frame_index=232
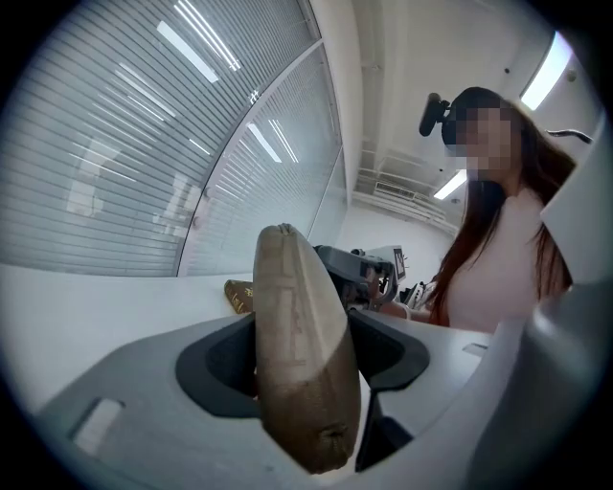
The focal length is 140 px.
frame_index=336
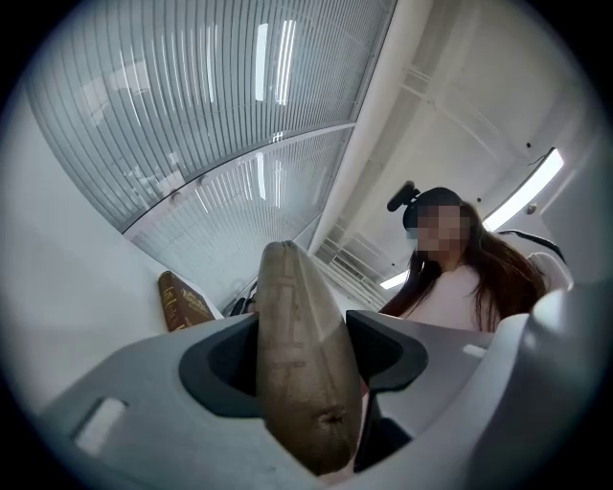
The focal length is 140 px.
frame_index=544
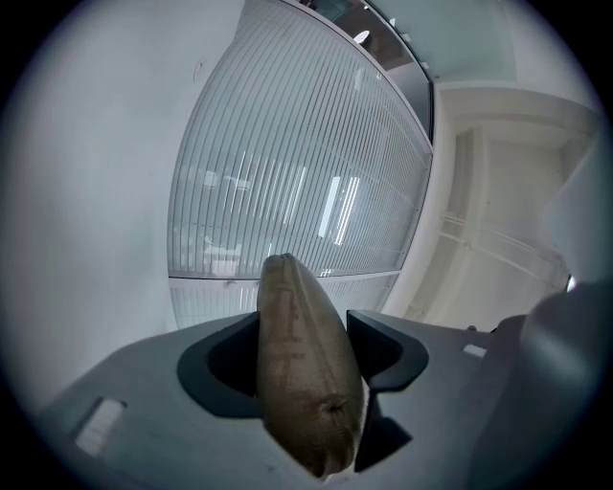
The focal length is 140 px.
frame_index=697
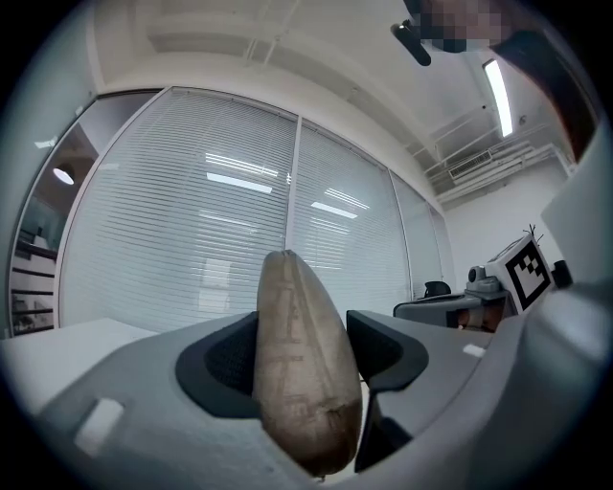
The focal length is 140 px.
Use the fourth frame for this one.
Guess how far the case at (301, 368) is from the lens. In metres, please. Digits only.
0.06
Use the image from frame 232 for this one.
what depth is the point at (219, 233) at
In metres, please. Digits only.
0.50
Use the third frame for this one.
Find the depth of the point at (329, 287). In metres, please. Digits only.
0.70
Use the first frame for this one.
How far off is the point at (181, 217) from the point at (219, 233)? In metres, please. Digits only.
0.16
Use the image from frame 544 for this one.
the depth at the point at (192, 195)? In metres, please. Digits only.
0.31
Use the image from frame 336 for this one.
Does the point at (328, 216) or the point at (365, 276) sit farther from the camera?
point at (365, 276)
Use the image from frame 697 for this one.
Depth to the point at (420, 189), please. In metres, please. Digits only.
1.83
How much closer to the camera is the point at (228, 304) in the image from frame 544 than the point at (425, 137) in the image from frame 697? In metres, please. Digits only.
1.24
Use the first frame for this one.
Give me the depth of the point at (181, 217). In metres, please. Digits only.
0.35
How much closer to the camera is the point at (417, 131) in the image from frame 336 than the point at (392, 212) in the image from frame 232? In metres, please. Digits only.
2.17
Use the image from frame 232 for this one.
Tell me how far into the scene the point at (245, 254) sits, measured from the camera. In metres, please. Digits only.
0.68
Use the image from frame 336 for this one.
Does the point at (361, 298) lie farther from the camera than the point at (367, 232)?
Yes.
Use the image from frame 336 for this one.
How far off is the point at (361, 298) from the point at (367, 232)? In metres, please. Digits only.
1.79
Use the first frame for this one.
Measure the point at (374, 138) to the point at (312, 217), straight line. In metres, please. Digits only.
2.30
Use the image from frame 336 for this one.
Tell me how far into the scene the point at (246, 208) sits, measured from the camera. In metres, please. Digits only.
0.66
